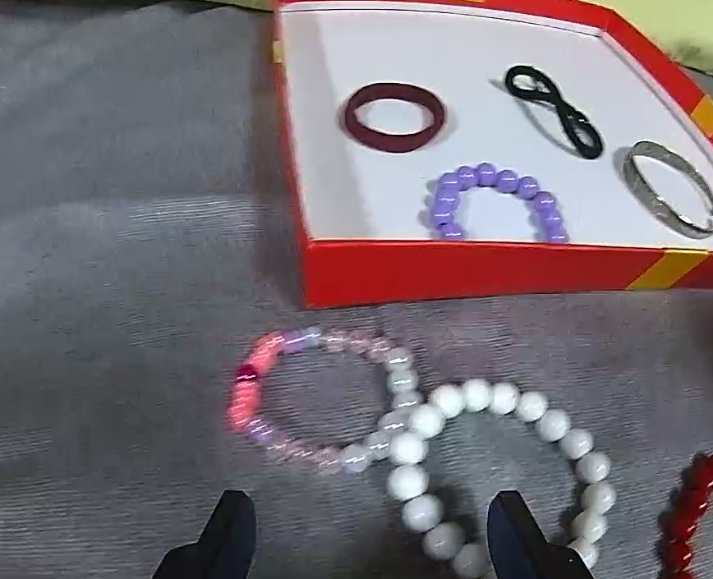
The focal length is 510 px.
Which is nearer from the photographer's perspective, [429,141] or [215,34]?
[429,141]

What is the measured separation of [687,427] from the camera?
0.145 meters

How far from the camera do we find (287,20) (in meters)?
0.295

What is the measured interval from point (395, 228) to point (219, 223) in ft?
0.213

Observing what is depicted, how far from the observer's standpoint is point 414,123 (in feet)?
0.737

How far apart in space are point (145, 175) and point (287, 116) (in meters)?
0.065

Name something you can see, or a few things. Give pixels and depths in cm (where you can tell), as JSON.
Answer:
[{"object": "purple bead bracelet", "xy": [494, 203]}, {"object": "red box", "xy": [531, 281], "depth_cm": 16.6}, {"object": "pink bead bracelet", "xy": [318, 401]}, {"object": "white bead bracelet", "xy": [498, 475]}]

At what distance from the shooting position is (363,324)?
161 millimetres

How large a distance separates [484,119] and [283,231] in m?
0.119

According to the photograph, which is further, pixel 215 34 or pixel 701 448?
pixel 215 34

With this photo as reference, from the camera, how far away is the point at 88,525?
4.44 inches

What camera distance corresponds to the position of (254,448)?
13.2 cm

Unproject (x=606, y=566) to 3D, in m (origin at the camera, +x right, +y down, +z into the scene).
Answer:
(0.073, 0.077, 0.116)

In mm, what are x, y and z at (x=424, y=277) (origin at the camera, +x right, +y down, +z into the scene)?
(21, -4, 157)

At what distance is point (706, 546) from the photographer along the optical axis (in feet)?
0.389

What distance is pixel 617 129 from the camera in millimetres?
250

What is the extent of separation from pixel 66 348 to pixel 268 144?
0.399 ft

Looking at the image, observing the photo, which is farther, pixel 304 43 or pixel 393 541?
pixel 304 43
